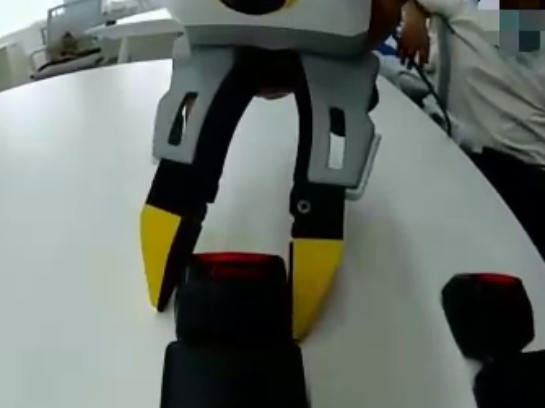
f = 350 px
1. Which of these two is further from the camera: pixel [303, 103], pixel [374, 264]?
Pixel [374, 264].
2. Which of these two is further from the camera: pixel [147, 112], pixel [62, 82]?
Pixel [62, 82].
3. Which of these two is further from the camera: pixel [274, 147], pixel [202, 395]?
Pixel [274, 147].
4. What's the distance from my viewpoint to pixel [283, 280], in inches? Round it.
6 in.
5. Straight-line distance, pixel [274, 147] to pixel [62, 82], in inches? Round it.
20 in.
